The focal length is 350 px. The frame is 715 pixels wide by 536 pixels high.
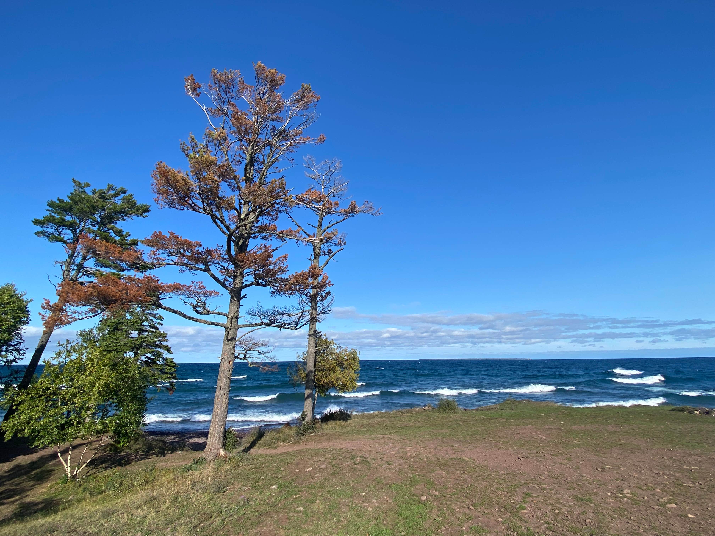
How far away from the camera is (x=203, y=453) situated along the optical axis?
41.4 ft

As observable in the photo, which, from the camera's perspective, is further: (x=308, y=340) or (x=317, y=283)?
(x=308, y=340)

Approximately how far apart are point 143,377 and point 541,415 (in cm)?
1965

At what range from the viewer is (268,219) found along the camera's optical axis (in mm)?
13750

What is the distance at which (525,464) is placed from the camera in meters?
10.4

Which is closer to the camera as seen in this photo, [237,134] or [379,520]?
[379,520]

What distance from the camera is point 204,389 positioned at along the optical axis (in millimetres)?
50812

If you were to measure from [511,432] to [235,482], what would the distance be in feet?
37.2

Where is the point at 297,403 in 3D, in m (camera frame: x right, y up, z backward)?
(-6.45, -14.54, -38.06)

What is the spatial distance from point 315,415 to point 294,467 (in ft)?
59.8

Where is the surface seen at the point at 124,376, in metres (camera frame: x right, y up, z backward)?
(-8.39, -3.91, -12.77)

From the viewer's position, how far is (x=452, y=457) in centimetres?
1130

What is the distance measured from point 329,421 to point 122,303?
1308 cm

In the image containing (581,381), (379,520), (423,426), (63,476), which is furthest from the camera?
(581,381)

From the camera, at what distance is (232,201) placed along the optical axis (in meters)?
12.5

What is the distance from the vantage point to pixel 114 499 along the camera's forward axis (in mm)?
9258

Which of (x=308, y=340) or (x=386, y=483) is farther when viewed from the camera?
(x=308, y=340)

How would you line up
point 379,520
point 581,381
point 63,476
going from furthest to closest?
1. point 581,381
2. point 63,476
3. point 379,520

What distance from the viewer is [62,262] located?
1923 centimetres

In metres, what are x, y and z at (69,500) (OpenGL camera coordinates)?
(-8.08, -6.52, -9.92)

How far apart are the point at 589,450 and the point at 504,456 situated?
3.28m

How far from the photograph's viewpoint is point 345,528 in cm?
667

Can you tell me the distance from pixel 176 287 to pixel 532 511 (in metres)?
11.2
